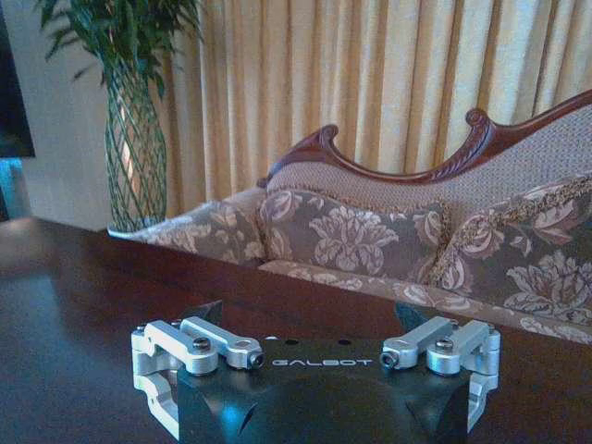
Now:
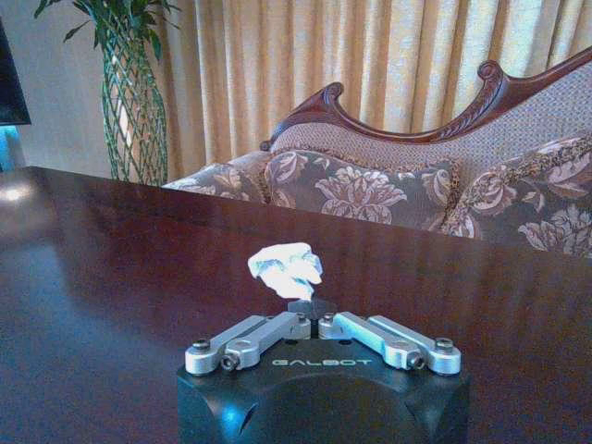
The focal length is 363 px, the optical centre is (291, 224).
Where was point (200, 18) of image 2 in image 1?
[203, 60]
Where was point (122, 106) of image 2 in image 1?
[124, 142]
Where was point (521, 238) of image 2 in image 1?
[509, 281]
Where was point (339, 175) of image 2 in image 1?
[332, 215]
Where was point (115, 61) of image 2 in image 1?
[119, 100]
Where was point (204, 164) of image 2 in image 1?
[203, 197]
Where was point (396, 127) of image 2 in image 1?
[390, 166]
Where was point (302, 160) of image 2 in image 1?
[296, 199]
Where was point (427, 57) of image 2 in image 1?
[420, 101]
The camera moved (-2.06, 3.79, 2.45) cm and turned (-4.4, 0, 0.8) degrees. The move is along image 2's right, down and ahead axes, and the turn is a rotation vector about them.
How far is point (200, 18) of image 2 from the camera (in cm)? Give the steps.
In image 1: (203, 60)
Lens distortion: small
With the camera's turn undone = (203, 60) rotated by (4.4, 0, -0.8) degrees = (197, 26)
Disparity in y = 26 - 18 = 8 px, too small to triangulate
Estimated depth ≈ 216.3 cm
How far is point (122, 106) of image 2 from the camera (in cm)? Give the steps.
In image 1: (124, 142)
Lens distortion: small
With the camera's turn undone = (124, 142) rotated by (4.4, 0, -0.8) degrees = (119, 115)
Disparity in y = 115 - 106 = 9 px, too small to triangulate
Estimated depth ≈ 177.8 cm
